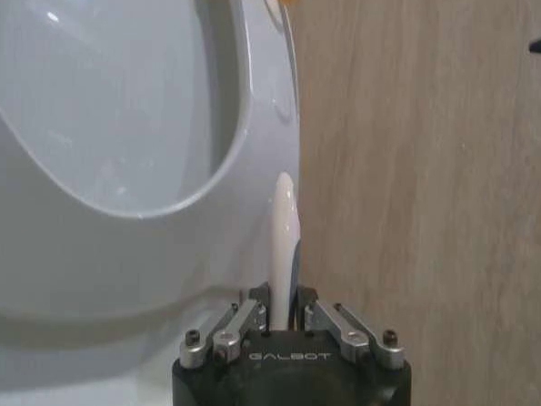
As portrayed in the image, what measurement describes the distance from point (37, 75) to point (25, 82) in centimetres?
1.0

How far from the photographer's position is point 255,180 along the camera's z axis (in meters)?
0.29

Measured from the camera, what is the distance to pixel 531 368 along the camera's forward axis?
0.42m

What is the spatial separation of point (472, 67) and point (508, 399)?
0.41 metres

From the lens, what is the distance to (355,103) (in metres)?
0.68

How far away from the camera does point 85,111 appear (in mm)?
260

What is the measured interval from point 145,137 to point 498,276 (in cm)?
52.7

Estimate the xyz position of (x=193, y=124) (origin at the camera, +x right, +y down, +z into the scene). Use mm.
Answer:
(-86, -65, 329)

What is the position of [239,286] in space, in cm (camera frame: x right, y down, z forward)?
(-3.1, 6.3, 29.9)

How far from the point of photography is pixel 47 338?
21.4 centimetres

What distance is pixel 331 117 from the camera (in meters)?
0.71

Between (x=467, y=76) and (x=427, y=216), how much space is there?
0.20 metres

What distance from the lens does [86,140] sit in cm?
25.8

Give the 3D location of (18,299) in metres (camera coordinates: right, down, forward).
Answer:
(-0.150, 0.043, 0.177)

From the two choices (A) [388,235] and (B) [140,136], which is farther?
(A) [388,235]

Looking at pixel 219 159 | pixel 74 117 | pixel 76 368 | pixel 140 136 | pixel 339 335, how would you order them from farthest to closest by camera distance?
1. pixel 219 159
2. pixel 140 136
3. pixel 74 117
4. pixel 76 368
5. pixel 339 335

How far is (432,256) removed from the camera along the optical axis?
0.52 m

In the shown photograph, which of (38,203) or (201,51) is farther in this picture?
(201,51)

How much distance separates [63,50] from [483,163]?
1.943 feet

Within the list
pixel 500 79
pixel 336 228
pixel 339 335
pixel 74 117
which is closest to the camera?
pixel 339 335

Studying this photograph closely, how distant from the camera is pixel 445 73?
561 millimetres

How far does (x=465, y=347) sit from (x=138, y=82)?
1.796ft

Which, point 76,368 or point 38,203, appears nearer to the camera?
point 38,203
